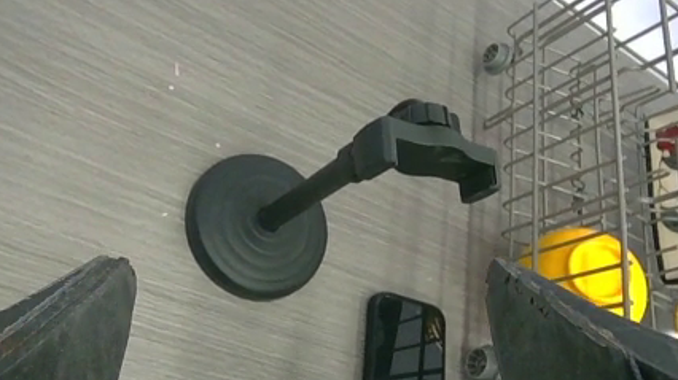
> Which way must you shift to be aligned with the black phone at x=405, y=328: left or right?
right
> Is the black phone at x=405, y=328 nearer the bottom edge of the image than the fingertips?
yes
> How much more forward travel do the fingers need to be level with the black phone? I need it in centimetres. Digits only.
15.9
